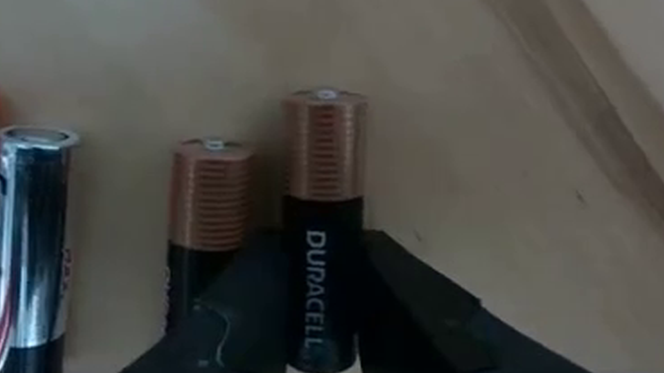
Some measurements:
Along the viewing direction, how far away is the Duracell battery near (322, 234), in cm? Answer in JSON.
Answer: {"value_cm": 9.1}
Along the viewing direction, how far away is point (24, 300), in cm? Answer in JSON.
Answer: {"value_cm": 9.1}
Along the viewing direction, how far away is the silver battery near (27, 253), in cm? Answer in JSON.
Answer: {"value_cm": 9.0}
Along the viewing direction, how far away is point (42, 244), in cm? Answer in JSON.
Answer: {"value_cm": 9.1}
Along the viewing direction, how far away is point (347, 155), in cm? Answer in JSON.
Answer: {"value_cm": 9.1}
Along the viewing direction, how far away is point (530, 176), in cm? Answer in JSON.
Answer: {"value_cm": 10.7}
